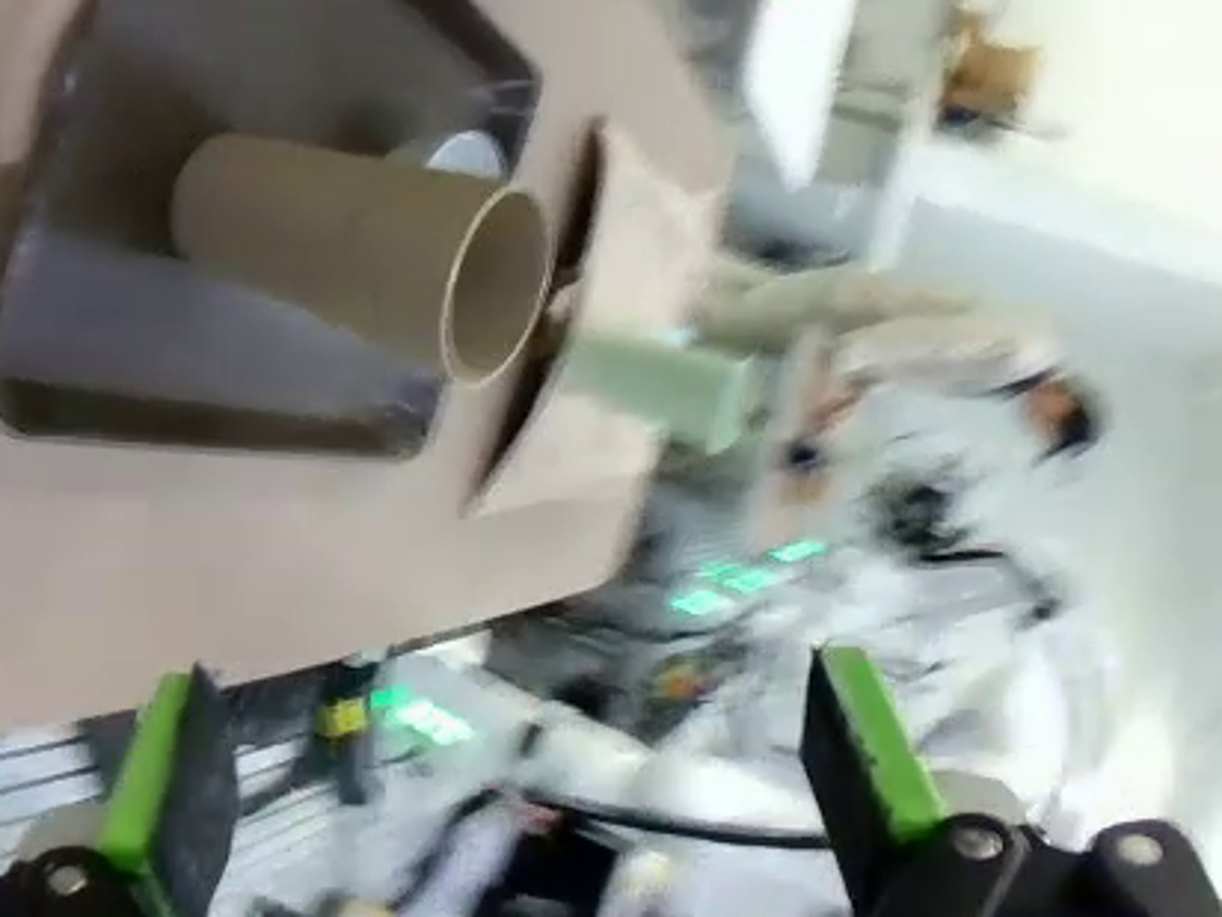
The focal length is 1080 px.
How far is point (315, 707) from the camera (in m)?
1.016
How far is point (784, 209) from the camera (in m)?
4.241
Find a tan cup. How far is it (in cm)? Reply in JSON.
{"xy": [428, 262], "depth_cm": 39.8}
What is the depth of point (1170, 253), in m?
3.857
